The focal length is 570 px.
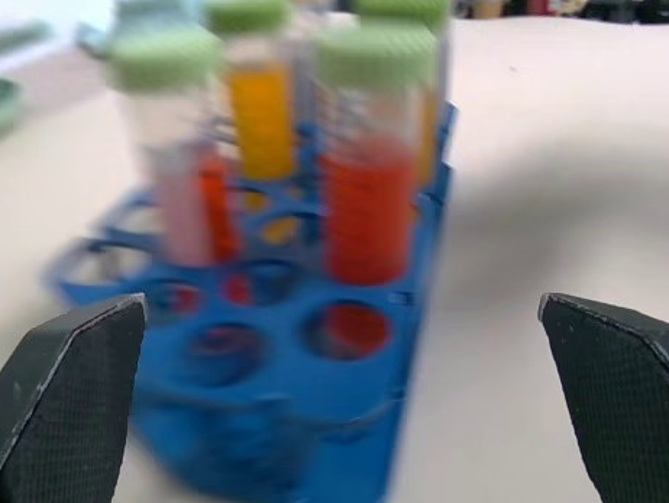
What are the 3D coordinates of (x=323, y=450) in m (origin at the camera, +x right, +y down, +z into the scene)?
(-0.004, 0.062, 0.177)

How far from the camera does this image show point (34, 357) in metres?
0.069

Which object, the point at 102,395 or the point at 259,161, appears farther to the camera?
the point at 259,161

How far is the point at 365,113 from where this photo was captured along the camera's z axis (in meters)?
0.159

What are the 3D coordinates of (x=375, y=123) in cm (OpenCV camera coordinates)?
(1.1, -3.5, 16.0)

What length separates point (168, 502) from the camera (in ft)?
0.542

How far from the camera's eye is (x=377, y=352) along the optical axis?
0.160m

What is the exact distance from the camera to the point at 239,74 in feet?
0.771

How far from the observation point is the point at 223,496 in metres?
0.167

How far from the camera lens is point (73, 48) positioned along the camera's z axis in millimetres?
707

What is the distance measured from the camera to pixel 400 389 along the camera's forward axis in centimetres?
20.1

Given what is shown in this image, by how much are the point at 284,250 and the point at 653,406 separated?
0.145m

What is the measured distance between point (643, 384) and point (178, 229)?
0.496 feet

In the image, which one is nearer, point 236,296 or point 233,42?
point 236,296

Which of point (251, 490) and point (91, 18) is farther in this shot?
point (91, 18)

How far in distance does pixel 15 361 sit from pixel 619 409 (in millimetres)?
82

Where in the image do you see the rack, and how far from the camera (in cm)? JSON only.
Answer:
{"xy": [262, 406], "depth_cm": 14.2}

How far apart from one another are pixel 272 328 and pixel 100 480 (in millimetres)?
93
